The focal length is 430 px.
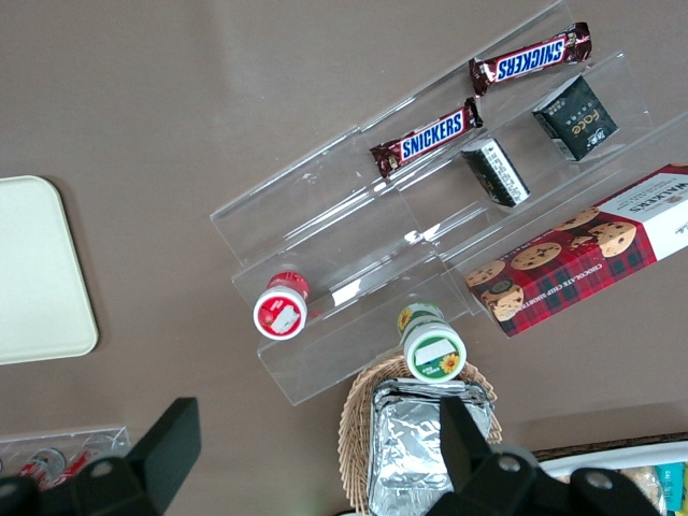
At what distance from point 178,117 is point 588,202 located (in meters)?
0.55

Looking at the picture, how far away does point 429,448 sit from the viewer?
562 millimetres

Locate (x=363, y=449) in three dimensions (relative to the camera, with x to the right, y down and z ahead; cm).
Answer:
(2.0, 28.7, 63.0)

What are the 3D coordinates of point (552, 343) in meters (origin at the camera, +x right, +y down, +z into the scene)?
(0.292, 0.129, 0.621)

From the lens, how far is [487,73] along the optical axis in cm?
49.4

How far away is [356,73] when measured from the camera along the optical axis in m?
0.54

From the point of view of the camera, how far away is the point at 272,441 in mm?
658

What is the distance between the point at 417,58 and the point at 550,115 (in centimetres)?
18.5

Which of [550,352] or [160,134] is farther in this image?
[550,352]

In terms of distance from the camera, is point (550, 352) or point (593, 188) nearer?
point (593, 188)

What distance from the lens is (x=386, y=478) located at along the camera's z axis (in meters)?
0.56

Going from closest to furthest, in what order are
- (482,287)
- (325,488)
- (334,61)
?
(482,287) → (334,61) → (325,488)

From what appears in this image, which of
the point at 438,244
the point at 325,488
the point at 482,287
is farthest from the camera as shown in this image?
the point at 325,488

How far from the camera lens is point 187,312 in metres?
0.60

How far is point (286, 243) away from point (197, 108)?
205 millimetres

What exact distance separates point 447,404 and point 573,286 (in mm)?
307

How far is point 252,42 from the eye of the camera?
52.8cm

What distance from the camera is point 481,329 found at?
0.62 metres

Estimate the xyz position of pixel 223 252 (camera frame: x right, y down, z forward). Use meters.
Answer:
(-0.175, -0.004, 0.584)

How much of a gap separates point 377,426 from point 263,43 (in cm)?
50.7

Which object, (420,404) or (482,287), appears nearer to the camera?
(482,287)

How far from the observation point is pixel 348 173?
22.01 inches

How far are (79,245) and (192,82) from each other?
10.60 inches
